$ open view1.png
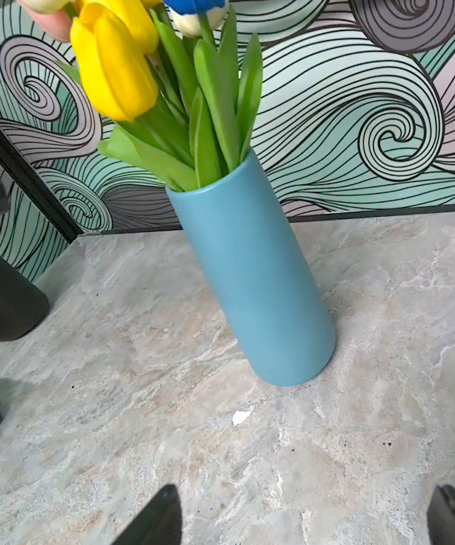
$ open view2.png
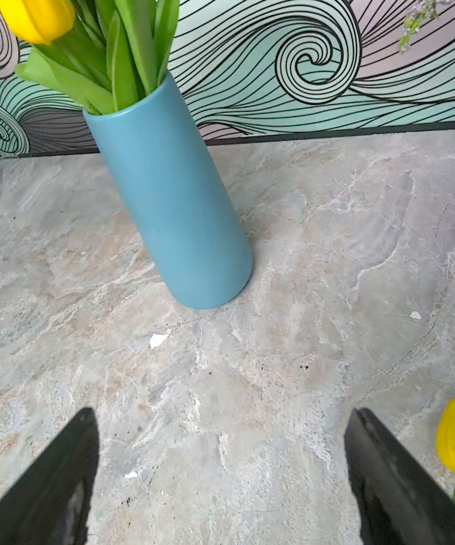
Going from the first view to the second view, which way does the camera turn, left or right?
Right
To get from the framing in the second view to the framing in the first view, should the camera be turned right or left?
Left
